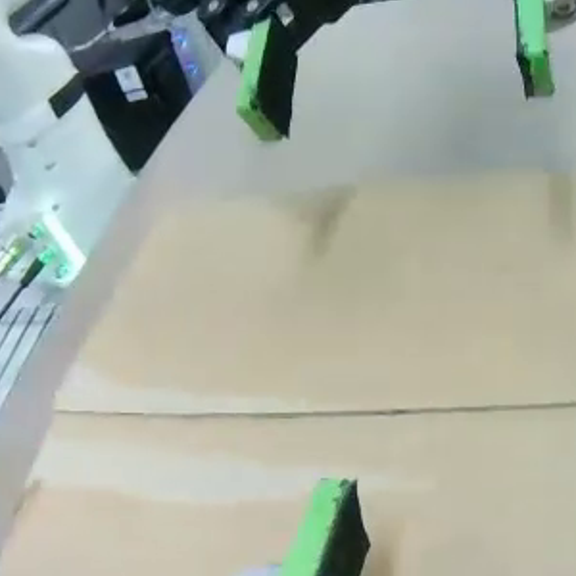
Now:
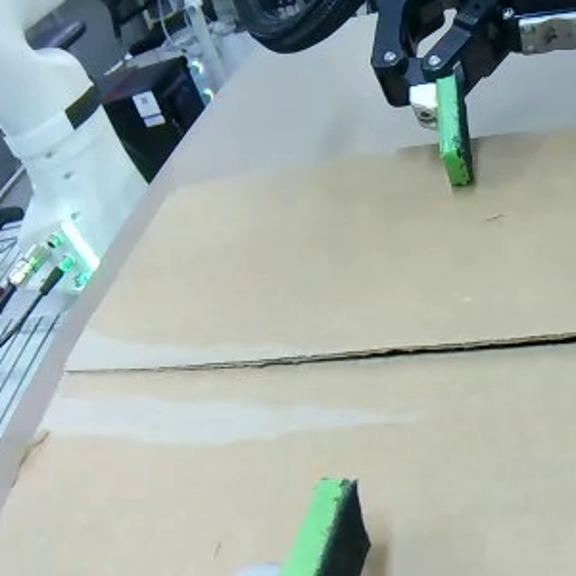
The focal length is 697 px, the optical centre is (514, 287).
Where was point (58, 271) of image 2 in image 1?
[39, 263]
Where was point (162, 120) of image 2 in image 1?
[144, 94]
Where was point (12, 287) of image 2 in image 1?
out of view
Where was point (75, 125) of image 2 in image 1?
[58, 115]
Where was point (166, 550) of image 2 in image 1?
out of view
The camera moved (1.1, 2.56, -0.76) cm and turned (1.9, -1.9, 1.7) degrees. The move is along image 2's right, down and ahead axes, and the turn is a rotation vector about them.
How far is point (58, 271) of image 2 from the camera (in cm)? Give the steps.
Same point in image 1: (39, 263)
Lens distortion: too large to triangulate
Depth by eye ≈ 62.9 cm
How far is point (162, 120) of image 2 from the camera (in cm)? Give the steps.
Same point in image 1: (144, 94)
Lens distortion: too large to triangulate
Depth by eye ≈ 165.5 cm
